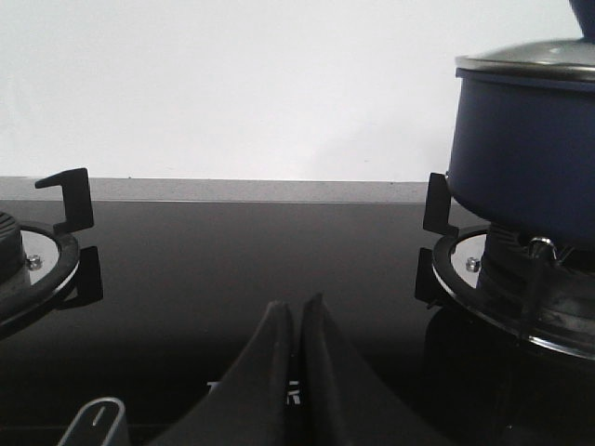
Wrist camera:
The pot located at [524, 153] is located 19.2 centimetres from the end effector's fingertips.
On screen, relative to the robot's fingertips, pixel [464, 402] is lower.
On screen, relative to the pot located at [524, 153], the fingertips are lower.
